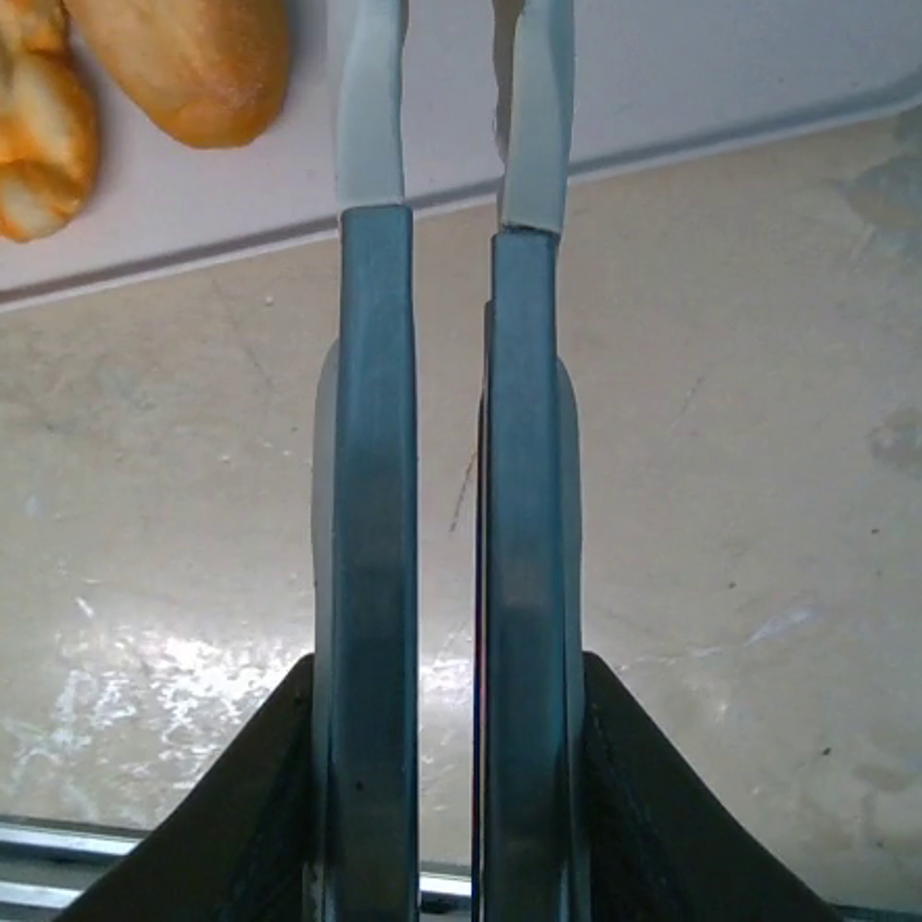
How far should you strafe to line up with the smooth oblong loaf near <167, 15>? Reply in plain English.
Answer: Just about 3.4 inches left.
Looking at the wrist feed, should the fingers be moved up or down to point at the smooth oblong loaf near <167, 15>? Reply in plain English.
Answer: It has to go up to point at the smooth oblong loaf near <167, 15>.
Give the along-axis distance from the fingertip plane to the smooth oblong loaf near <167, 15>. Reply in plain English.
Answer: The smooth oblong loaf near <167, 15>: 8.0 inches.
